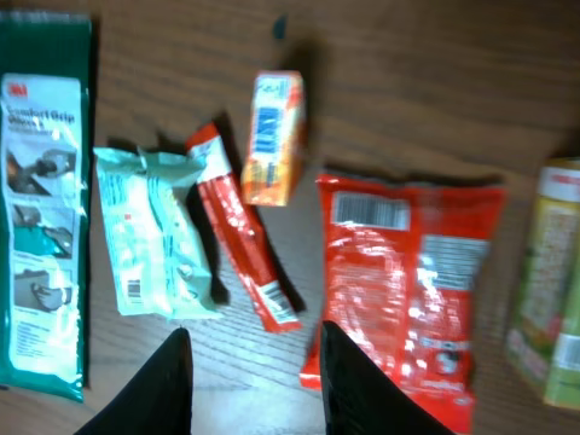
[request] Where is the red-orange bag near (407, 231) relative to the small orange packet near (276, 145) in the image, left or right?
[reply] right
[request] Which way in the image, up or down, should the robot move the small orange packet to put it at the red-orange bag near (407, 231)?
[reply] down
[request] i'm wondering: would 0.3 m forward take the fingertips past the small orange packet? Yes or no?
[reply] yes
